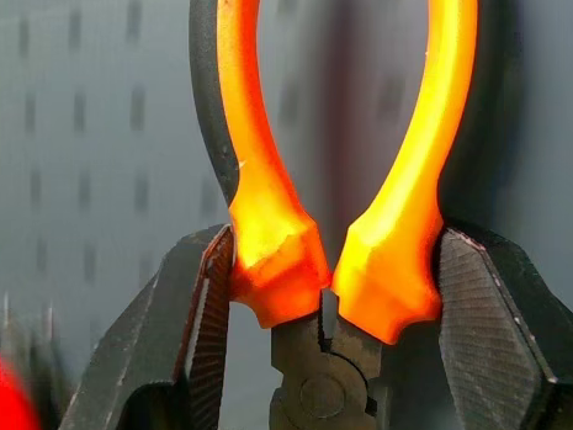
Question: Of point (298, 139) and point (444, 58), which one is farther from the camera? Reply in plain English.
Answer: It would be point (298, 139).

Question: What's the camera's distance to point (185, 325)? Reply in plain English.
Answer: The depth is 6.7 centimetres.

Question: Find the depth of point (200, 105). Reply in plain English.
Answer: Depth: 8.8 centimetres.

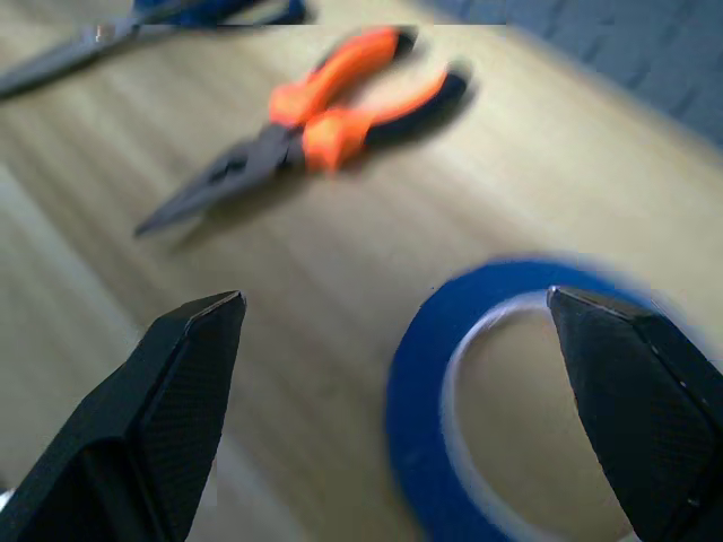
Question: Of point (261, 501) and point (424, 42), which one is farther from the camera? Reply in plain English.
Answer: It would be point (424, 42).

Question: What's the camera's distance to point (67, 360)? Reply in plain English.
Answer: The depth is 16.0 centimetres.

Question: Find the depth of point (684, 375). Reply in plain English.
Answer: Depth: 6.3 centimetres.

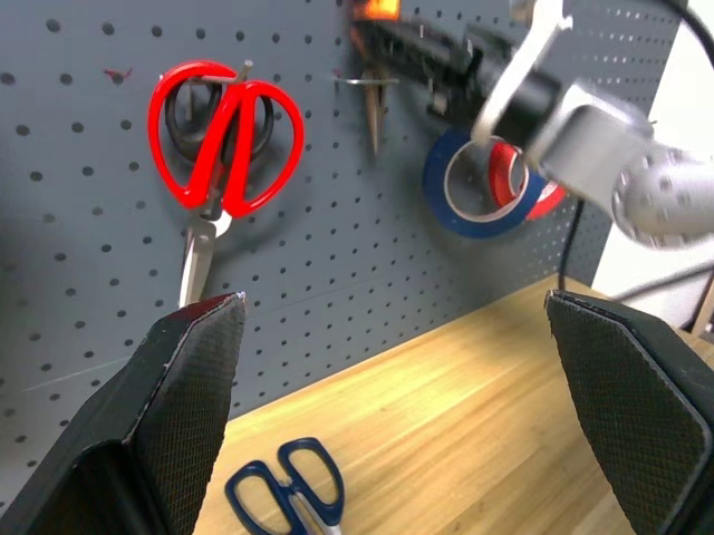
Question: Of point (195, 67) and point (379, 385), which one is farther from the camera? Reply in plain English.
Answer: It would be point (379, 385).

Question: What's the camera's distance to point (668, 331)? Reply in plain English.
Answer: The depth is 7.5 centimetres.

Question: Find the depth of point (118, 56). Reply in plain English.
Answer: Depth: 24.6 centimetres.

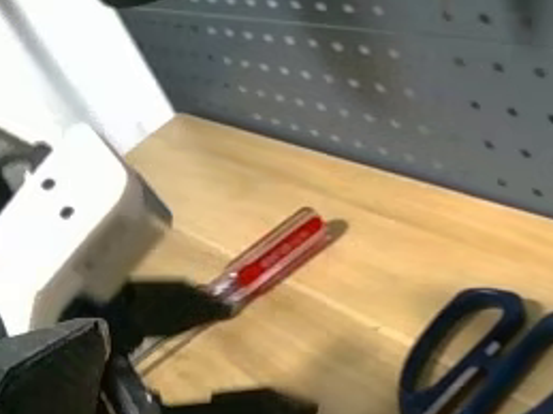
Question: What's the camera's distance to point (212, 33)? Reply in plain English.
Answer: The depth is 62.8 centimetres.

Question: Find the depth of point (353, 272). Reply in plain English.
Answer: Depth: 47.1 centimetres.

